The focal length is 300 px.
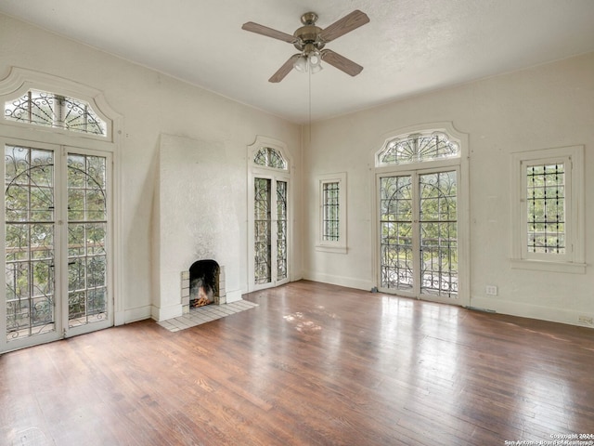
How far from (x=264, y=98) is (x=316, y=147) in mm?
1660

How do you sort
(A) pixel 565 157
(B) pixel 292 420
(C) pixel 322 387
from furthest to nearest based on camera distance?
(A) pixel 565 157
(C) pixel 322 387
(B) pixel 292 420

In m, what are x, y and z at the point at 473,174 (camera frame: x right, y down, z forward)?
(2.64, -0.73, 4.43)

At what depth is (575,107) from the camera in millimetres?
3699

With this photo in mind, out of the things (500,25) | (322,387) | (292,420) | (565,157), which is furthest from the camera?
(565,157)

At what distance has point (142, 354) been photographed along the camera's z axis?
300cm

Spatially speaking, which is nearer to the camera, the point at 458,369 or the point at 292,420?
the point at 292,420

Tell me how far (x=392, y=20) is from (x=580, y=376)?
371 centimetres

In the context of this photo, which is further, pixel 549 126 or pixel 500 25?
pixel 549 126

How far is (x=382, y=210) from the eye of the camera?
17.7 feet

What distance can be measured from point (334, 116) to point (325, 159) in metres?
0.85

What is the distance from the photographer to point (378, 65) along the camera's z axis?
3.90 metres

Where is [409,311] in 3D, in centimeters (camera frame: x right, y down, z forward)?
(164, 129, 431)

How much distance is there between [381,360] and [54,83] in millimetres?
4521

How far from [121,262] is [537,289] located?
17.9 feet

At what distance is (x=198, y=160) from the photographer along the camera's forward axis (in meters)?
4.34

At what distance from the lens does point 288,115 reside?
19.3 ft

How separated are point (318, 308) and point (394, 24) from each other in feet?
12.1

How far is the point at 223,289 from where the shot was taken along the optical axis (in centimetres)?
468

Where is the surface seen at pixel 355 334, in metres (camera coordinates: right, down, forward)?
(0.69, 1.32, 3.49)

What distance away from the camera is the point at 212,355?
3.00m

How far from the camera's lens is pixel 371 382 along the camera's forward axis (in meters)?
2.49

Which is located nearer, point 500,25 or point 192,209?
point 500,25
